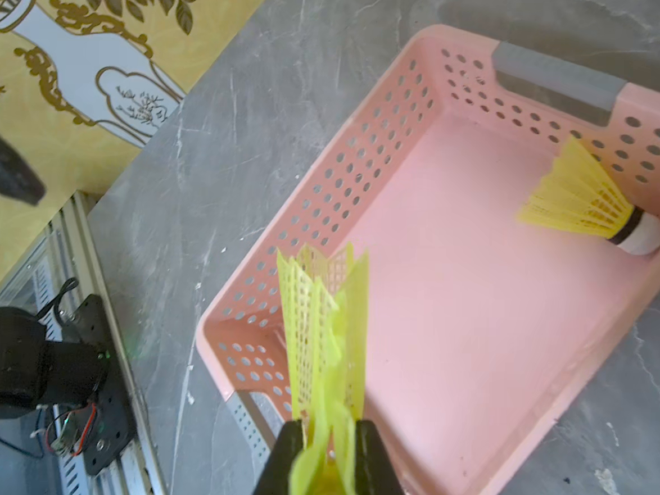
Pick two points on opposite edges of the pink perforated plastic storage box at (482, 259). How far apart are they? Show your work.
Real size ≈ 21.1 cm
Edge pixels: (330, 143), (607, 355)
Apparent size = √((607 - 330)² + (355 - 143)²) = 349 px
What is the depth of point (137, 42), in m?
0.547
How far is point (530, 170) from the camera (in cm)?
30.0
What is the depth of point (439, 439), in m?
0.268
